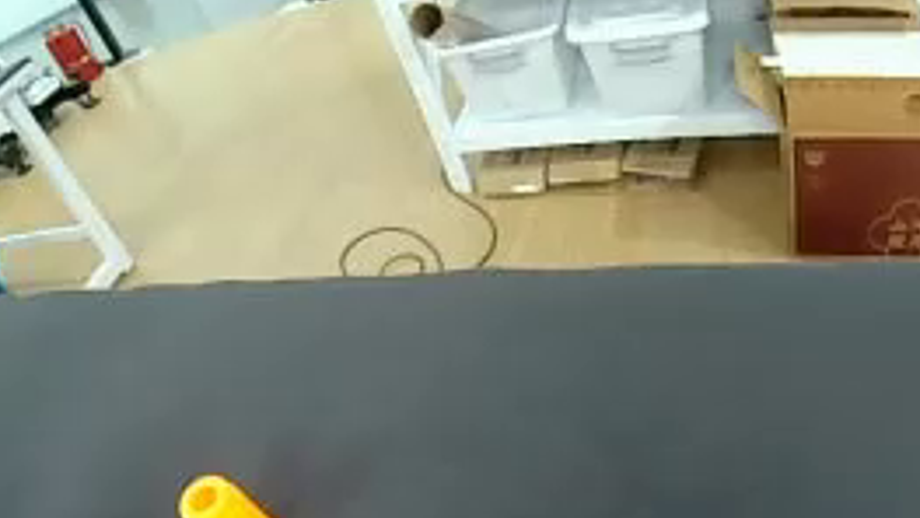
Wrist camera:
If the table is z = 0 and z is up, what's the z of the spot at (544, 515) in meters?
0.000

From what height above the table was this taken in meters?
0.278

